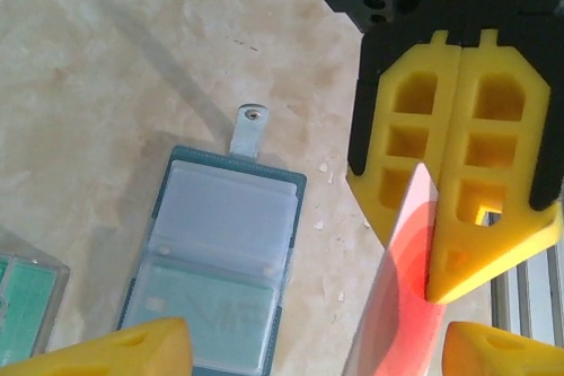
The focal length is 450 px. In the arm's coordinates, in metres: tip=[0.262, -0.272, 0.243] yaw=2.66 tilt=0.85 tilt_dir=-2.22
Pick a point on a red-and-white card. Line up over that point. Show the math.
Red-and-white card: pixel (398, 357)
Where the gripper would land: (317, 343)
Gap right in the picture ~ 0.019 m
Gap up in the picture ~ -0.002 m
Picture right, in the arm's axes = (cos(yaw), sin(yaw)) = (cos(2.66), sin(2.66)) = (-0.886, 0.463)
Picture up, in the arm's axes = (-sin(yaw), cos(yaw)) = (-0.463, -0.886)
Move = gap right * picture right + gap up * picture up = 0.019 * (-0.886, 0.463) + (-0.002) * (-0.463, -0.886) = (-0.016, 0.011) m
New position = tip + move = (0.262, -0.272) + (-0.016, 0.011) = (0.246, -0.261) m
Distance to move = sqrt((-0.016)**2 + 0.011**2) = 0.019 m
Already lined up (within 0.02 m)? 0.019 < 0.02, so yes
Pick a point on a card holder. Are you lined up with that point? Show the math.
Card holder: pixel (214, 268)
Where the gripper would land: (317, 343)
Gap right in the picture ~ -0.029 m
Gap up in the picture ~ 0.055 m
Picture right, in the arm's axes = (cos(yaw), sin(yaw)) = (cos(2.66), sin(2.66)) = (-0.886, 0.463)
Picture up, in the arm's axes = (-sin(yaw), cos(yaw)) = (-0.463, -0.886)
Move = gap right * picture right + gap up * picture up = -0.029 * (-0.886, 0.463) + 0.055 * (-0.463, -0.886) = (0.000, -0.062) m
New position = tip + move = (0.262, -0.272) + (0.000, -0.062) = (0.262, -0.334) m
Distance to move = sqrt(0.000**2 + (-0.062)**2) = 0.062 m
Lined up (within 0.02 m)? 0.062 >= 0.02, so no
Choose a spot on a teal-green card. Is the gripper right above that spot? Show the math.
Teal-green card: pixel (0, 302)
Where the gripper would land: (317, 343)
Gap right in the picture ~ -0.149 m
Gap up in the picture ~ 0.025 m
Picture right, in the arm's axes = (cos(yaw), sin(yaw)) = (cos(2.66), sin(2.66)) = (-0.886, 0.463)
Picture up, in the arm's axes = (-sin(yaw), cos(yaw)) = (-0.463, -0.886)
Move = gap right * picture right + gap up * picture up = -0.149 * (-0.886, 0.463) + 0.025 * (-0.463, -0.886) = (0.120, -0.091) m
New position = tip + move = (0.262, -0.272) + (0.120, -0.091) = (0.382, -0.363) m
Distance to move = sqrt(0.120**2 + (-0.091)**2) = 0.151 m
Lined up (within 0.02 m)? 0.151 >= 0.02, so no
